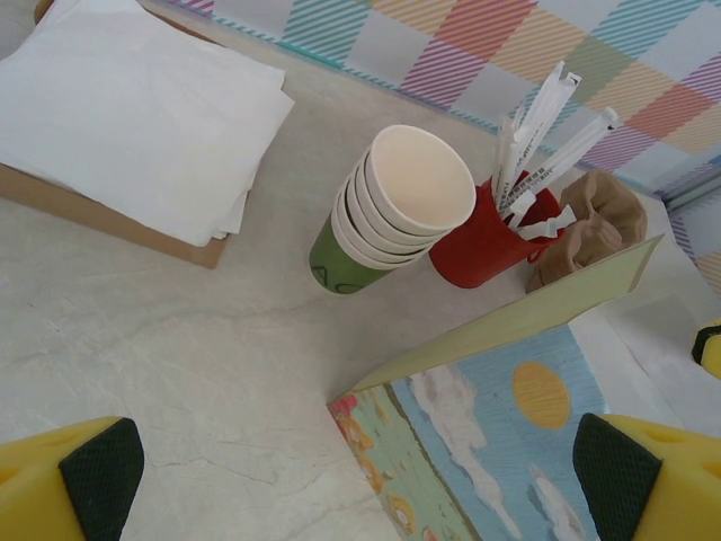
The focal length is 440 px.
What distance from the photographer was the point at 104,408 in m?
0.327

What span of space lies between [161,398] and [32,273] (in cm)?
14.0

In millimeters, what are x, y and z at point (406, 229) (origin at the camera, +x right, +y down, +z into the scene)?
(36, -29, 303)

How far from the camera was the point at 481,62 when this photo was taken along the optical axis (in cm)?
59.4

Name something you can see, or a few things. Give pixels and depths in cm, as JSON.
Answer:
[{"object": "paper bag", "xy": [496, 428], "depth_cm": 22.0}, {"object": "napkins", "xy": [124, 113], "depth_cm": 35.8}, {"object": "red cup", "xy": [479, 242], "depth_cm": 45.3}]

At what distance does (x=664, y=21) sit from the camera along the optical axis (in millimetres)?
538

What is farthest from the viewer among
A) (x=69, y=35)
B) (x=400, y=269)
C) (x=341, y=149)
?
(x=341, y=149)

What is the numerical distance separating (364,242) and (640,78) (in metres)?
0.543

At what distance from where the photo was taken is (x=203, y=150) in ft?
1.233

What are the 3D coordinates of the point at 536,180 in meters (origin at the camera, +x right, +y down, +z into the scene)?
(0.193, -0.096, 0.464)

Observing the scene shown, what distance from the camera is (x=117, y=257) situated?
1.223 feet

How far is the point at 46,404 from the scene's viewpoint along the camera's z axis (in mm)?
314

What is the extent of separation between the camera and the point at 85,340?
0.339 metres

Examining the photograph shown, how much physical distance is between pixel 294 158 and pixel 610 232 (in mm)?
390

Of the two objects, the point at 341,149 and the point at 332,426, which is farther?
the point at 341,149

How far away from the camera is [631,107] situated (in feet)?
2.160

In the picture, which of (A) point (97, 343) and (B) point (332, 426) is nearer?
(A) point (97, 343)

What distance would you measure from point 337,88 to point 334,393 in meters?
0.381
